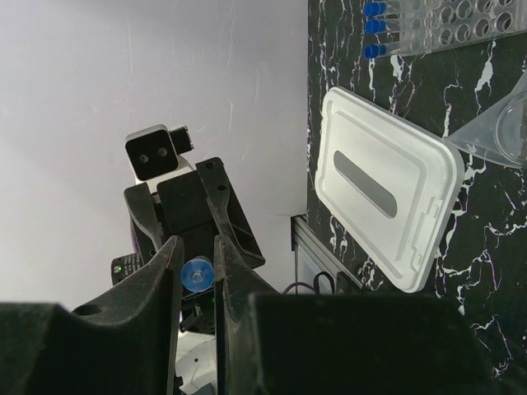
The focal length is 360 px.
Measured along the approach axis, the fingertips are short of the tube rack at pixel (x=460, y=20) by 26cm.
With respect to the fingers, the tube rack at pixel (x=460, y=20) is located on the right.
